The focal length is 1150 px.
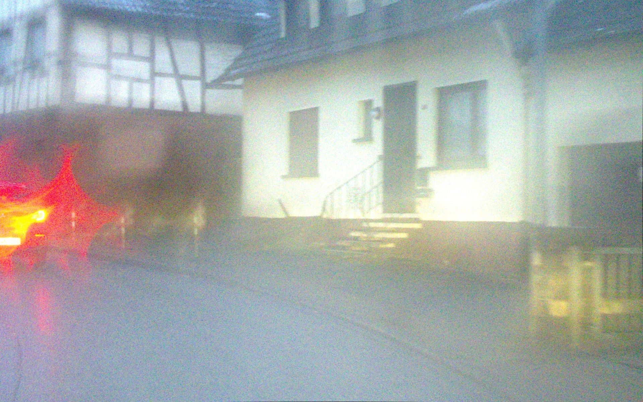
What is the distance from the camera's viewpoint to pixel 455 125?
63.2 ft

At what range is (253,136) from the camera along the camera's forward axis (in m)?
27.7

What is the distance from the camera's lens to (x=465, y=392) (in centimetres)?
829

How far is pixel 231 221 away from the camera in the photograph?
27.5 meters

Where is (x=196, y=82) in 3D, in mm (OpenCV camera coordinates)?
(-2922, -2695, 27196)

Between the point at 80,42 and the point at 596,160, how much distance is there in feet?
45.4

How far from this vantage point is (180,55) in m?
27.1

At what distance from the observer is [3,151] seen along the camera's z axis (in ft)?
94.6

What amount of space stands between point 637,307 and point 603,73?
20.3 ft

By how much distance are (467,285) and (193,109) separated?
12709mm

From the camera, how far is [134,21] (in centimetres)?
2627

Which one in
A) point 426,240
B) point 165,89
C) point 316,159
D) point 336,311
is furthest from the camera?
point 165,89

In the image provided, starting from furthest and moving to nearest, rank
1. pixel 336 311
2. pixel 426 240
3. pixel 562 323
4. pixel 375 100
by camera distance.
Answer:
pixel 375 100 → pixel 426 240 → pixel 336 311 → pixel 562 323

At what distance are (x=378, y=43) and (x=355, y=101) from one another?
1.90 metres

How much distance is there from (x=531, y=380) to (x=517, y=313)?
14.5 ft

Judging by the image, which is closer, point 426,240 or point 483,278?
point 483,278

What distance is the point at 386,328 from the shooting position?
11.4 meters

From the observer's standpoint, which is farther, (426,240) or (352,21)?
(352,21)

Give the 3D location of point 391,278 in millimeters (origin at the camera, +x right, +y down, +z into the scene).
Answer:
(1063, 1196, 16936)

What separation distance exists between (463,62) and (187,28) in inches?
405

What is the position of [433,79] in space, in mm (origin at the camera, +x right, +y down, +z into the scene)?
(1928, -1975, 19362)

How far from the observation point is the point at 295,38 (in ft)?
80.2

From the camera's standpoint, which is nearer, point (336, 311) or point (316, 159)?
point (336, 311)
